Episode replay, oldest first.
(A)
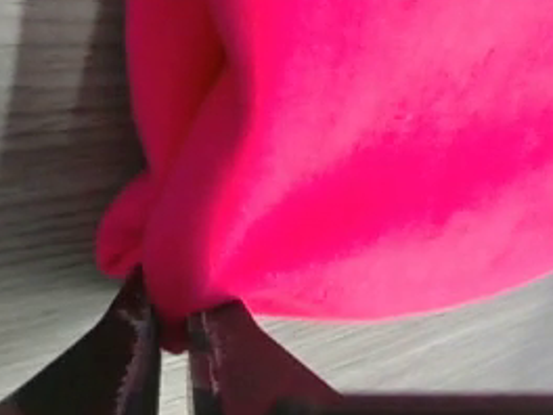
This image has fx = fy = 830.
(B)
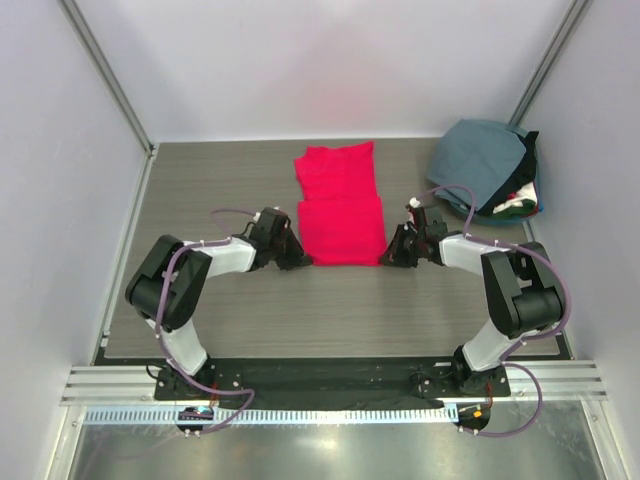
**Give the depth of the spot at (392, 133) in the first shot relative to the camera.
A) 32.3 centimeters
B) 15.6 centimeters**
B

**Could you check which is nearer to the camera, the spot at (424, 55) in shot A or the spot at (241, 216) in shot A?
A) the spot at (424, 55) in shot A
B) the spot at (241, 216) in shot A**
B

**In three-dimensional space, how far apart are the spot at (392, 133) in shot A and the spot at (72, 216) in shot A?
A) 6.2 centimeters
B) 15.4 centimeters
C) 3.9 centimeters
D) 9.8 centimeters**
A

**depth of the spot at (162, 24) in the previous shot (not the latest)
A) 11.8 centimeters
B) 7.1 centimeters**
A

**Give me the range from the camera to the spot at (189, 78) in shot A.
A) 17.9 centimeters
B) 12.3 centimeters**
B

